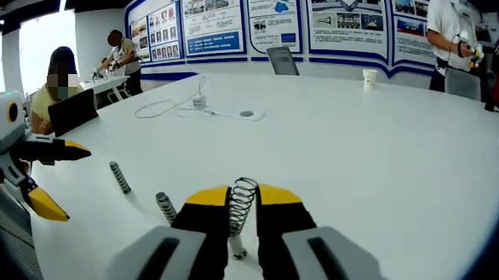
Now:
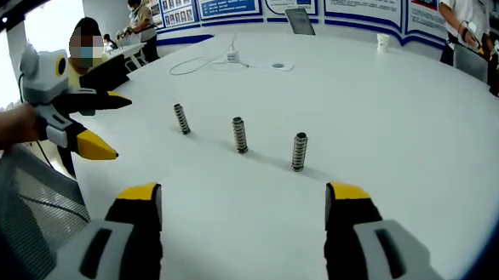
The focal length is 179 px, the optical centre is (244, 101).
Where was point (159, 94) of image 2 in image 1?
[116, 139]
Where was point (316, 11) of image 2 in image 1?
[300, 49]
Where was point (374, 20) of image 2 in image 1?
[360, 54]
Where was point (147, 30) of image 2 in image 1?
[132, 63]
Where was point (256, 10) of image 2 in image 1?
[240, 49]
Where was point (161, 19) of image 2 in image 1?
[148, 52]
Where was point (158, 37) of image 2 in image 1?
[143, 71]
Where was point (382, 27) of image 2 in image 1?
[368, 61]
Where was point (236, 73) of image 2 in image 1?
[198, 122]
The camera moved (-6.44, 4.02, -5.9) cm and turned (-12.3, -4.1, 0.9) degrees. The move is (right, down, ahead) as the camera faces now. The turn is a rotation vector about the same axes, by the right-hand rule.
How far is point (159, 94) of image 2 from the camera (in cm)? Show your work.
Match in image 1: (116, 139)
Lens distortion: too large to triangulate
Depth ≈ 47.6 cm
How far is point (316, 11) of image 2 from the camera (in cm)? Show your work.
Match in image 1: (300, 49)
Lens distortion: too large to triangulate
Depth ≈ 182.7 cm
